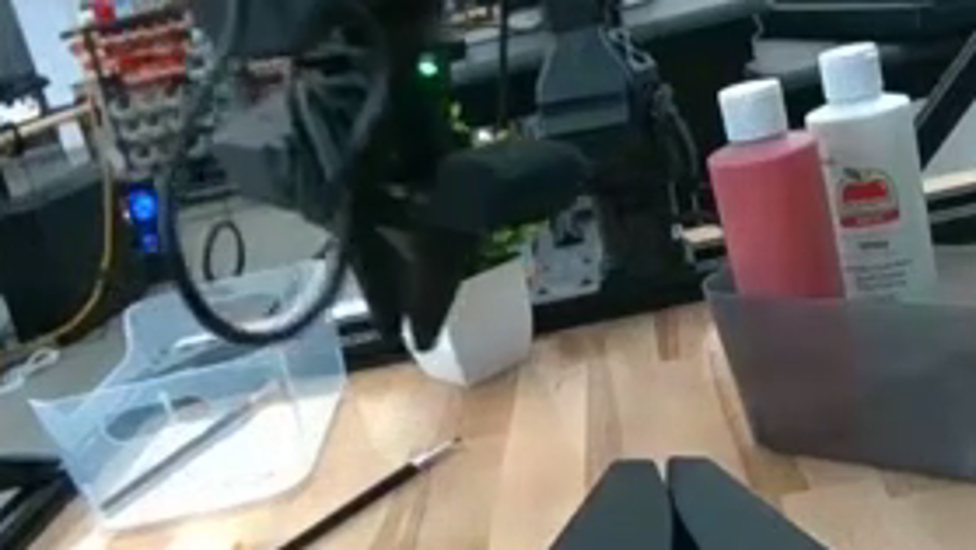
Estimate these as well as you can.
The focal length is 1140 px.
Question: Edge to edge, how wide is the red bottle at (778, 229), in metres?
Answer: 0.048 metres wide.

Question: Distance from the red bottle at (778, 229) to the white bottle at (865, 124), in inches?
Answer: Around 2.8 inches, point to point.

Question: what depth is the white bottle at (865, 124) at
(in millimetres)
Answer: The camera is 528 millimetres from the white bottle at (865, 124).

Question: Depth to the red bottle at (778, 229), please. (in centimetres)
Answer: Approximately 50.6 centimetres.

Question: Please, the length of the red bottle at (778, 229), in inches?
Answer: Estimated 3.8 inches.

